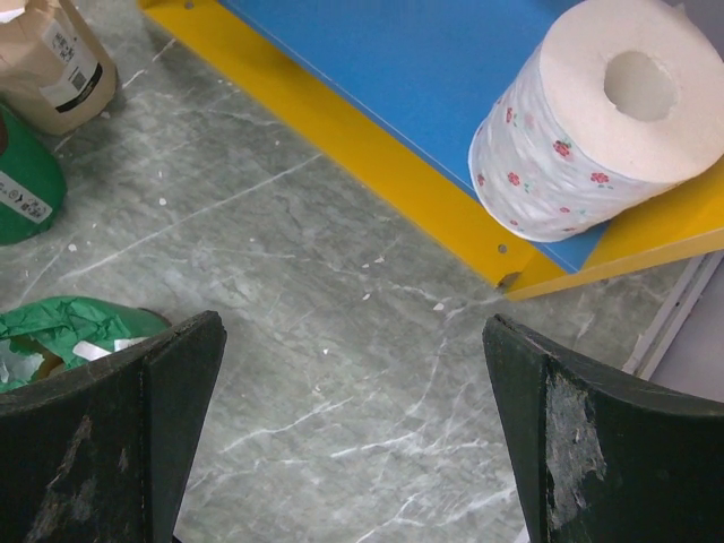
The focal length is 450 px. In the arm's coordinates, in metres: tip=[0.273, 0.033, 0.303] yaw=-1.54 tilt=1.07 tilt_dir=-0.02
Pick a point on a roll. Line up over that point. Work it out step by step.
Roll: at (609, 118)
Where the gripper would land: (338, 339)
Offset right in the picture ≈ 0.126 m
Offset up in the picture ≈ 0.103 m
Picture right, in the arm's axes = (cos(yaw), sin(yaw)) = (cos(-1.54), sin(-1.54)) = (0.031, -1.000)
Picture up, in the arm's axes = (-sin(yaw), cos(yaw)) = (1.000, 0.031)
Move = offset right × picture right + offset up × picture up = 0.126 × (0.031, -1.000) + 0.103 × (1.000, 0.031) = (0.107, -0.123) m
Goal = tip + move = (0.273, 0.033) + (0.107, -0.123) = (0.380, -0.090) m
Distance to move = √(0.107² + (-0.123)²) = 0.163 m
Already lined up (within 0.02 m)? 0.163 ≥ 0.02, so no
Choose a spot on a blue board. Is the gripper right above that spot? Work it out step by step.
Blue board: at (423, 65)
Where the gripper would land: (338, 339)
Offset right in the picture ≈ 0.057 m
Offset up in the picture ≈ 0.205 m
Picture right, in the arm's axes = (cos(yaw), sin(yaw)) = (cos(-1.54), sin(-1.54)) = (0.031, -1.000)
Picture up, in the arm's axes = (-sin(yaw), cos(yaw)) = (1.000, 0.031)
Move = offset right × picture right + offset up × picture up = 0.057 × (0.031, -1.000) + 0.205 × (1.000, 0.031) = (0.207, -0.051) m
Goal = tip + move = (0.273, 0.033) + (0.207, -0.051) = (0.480, -0.018) m
Distance to move = √(0.207² + (-0.051)²) = 0.213 m
Lined up (within 0.02 m)? 0.213 ≥ 0.02, so no
